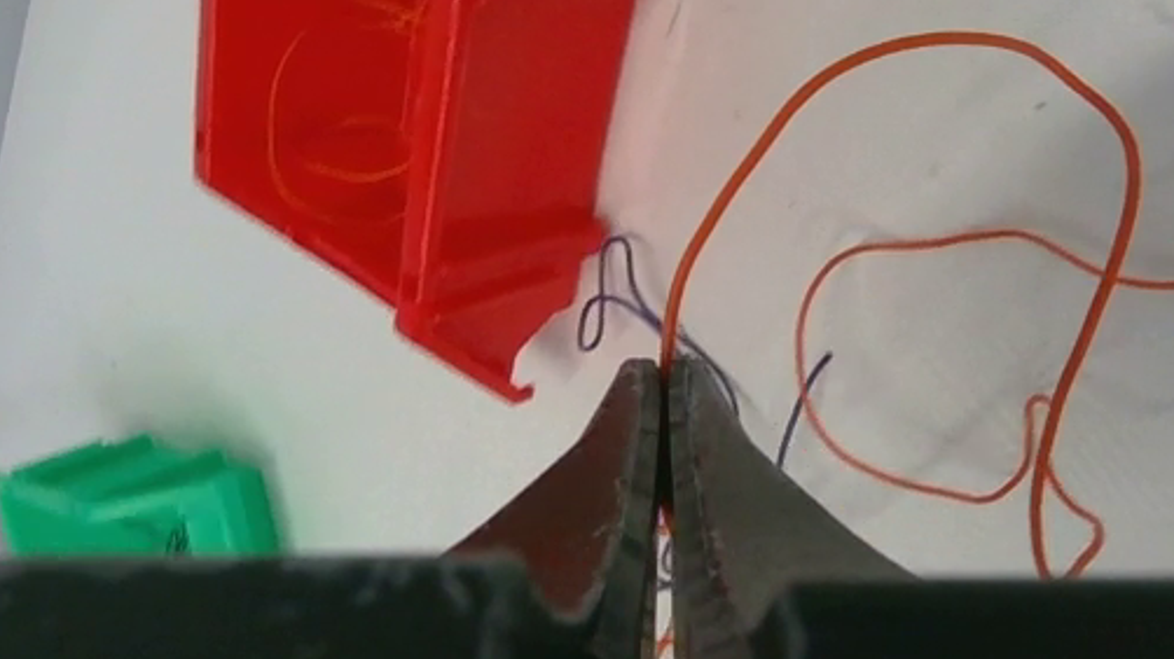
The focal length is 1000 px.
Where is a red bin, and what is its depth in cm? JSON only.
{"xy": [452, 150], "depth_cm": 26.0}
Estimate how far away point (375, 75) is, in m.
0.363
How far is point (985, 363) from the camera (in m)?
0.258
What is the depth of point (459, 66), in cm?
24.9
